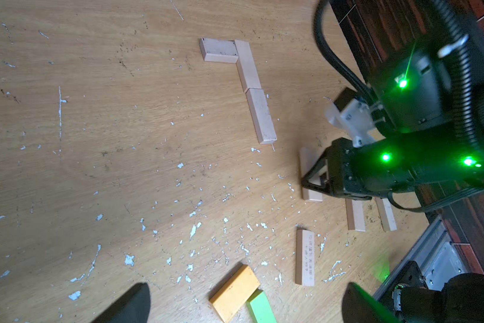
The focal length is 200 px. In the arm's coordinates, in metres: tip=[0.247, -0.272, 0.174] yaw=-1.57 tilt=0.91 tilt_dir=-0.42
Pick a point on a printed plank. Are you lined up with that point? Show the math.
Printed plank: at (305, 257)
Going straight down, the gripper lands at: (176, 270)
Error right in the image ≈ 0.185 m
Error up in the image ≈ 0.014 m
Image right, in the arm's axes = (cos(yaw), sin(yaw)) = (cos(-1.57), sin(-1.57)) = (0.001, -1.000)
Image up, in the arm's axes = (-sin(yaw), cos(yaw)) = (1.000, 0.001)
Move = error right × image right + error up × image up = 0.185 × (0.001, -1.000) + 0.014 × (1.000, 0.001) = (0.014, -0.185) m
New position = tip + move = (0.247, -0.272) + (0.014, -0.185) = (0.261, -0.457) m
Distance to move = √(0.014² + (-0.185)²) = 0.186 m
Lined up (within 0.02 m)? 0.186 ≥ 0.02, so no
